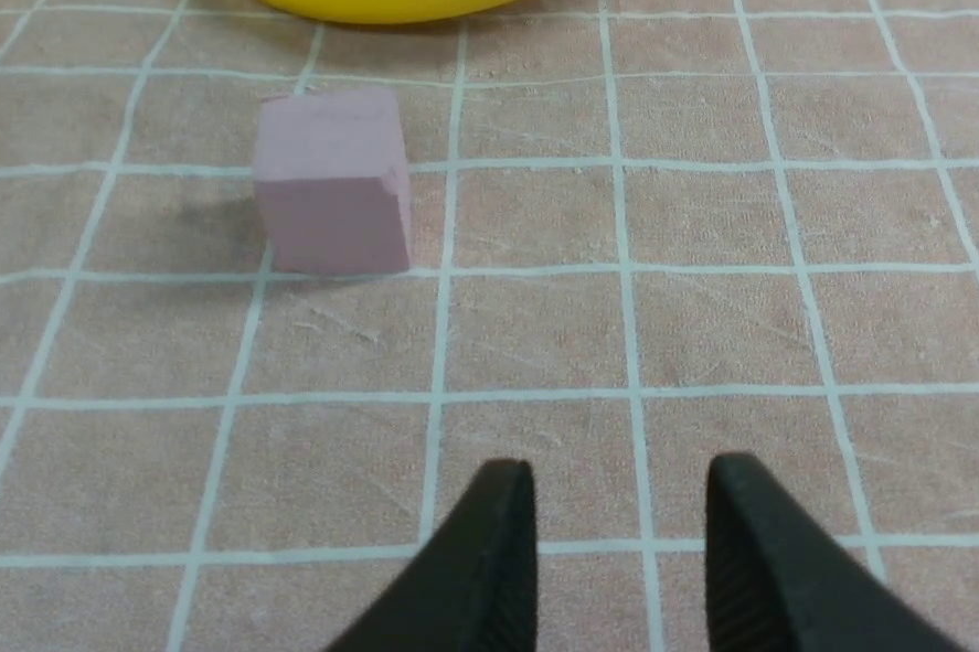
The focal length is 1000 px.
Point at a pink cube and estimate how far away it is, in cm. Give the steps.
Location: (329, 157)
Opposite edges: (322, 95), (341, 275)
Apparent span = √((341 - 322)² + (275 - 95)²) = 181 px
True span ≈ 4.7 cm
Distance = focal length · true span / apparent span = 1000 · 4.7 / 181 = 26.0 cm
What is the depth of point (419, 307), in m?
0.257
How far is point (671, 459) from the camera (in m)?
0.230
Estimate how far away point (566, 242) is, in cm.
27.4
